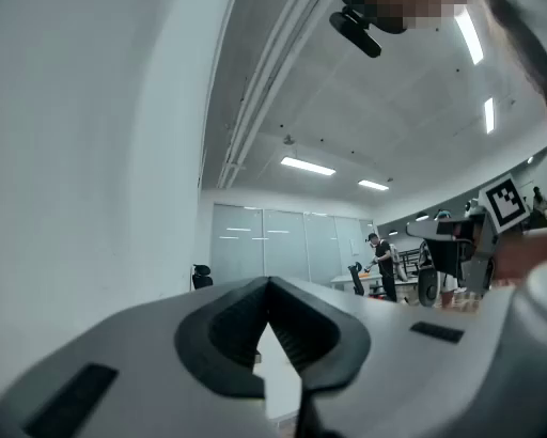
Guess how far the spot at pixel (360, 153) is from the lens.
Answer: It's 142.8 in away.
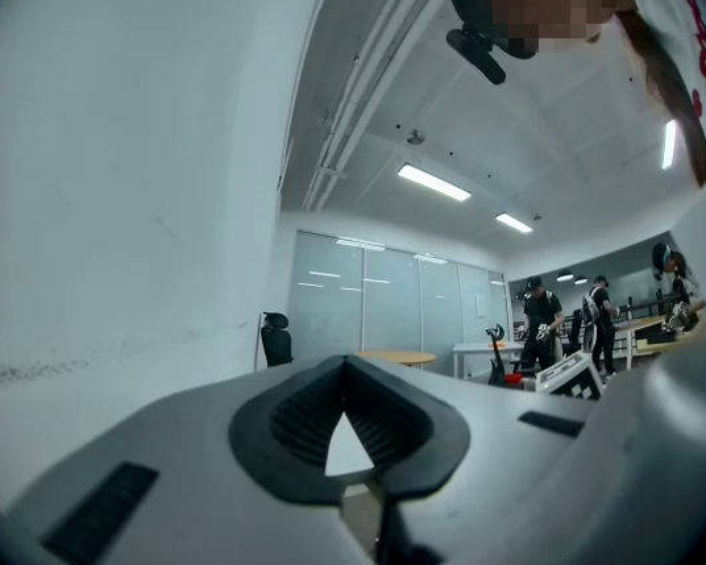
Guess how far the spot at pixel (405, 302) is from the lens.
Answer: It's 120.5 in away.
